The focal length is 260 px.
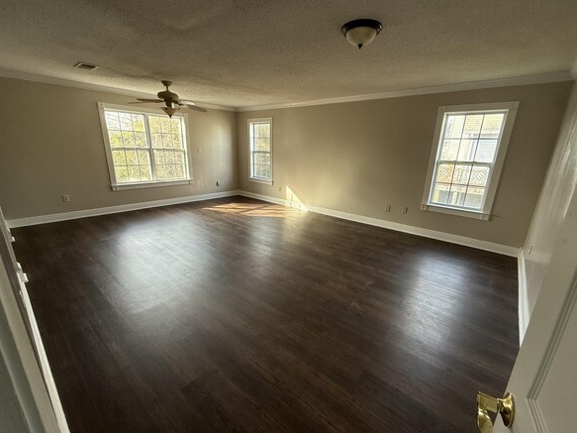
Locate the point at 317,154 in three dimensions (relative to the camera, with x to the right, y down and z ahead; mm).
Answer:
(644, -1364, 5705)

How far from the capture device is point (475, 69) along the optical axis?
304cm

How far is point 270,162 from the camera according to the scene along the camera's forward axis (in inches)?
265

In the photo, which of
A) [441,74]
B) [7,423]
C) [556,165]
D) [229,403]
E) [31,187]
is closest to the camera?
[7,423]

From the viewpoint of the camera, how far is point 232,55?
112 inches

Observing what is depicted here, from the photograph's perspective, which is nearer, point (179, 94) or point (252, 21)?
point (252, 21)

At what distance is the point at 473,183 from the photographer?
12.9ft

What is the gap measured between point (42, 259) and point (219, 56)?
3.22 m

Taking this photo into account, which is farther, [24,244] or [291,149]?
[291,149]

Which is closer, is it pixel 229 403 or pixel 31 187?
pixel 229 403

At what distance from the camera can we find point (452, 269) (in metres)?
3.26

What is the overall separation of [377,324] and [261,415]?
47.7 inches

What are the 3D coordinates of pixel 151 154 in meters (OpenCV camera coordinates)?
(-2.98, -1.35, 5.78)

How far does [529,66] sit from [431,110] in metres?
1.29

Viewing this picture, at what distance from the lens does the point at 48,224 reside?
458 centimetres

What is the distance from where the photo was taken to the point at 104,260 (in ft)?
10.8

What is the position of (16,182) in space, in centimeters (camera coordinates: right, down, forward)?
(-433, -53, 426)

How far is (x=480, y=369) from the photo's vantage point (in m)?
1.75

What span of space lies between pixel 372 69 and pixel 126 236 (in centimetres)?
426

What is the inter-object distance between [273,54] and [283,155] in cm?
365

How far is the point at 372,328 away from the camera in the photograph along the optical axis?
2146 mm

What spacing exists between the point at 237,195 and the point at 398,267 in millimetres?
5358

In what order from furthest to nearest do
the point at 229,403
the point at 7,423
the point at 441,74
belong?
the point at 441,74, the point at 229,403, the point at 7,423
